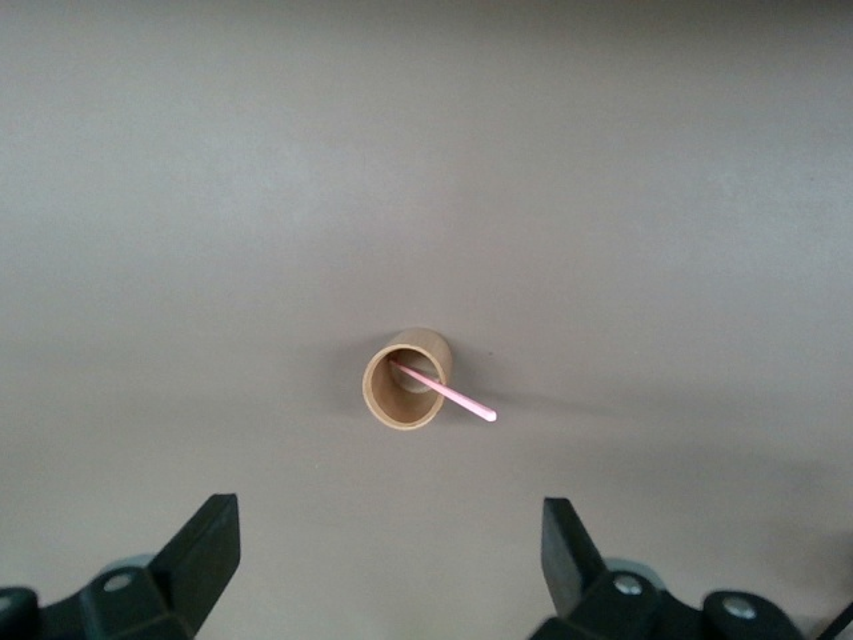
If a tag for the gripper must sit beside it facing away from the pink chopstick seen at 463,400, should it go on the gripper's left or right side?
1: right
2: left
Answer: 2
If the pink chopstick seen at 463,400 were removed, would the number of items to the left of the gripper, from the camera's view, go down?
1: yes
2: no
Answer: 2
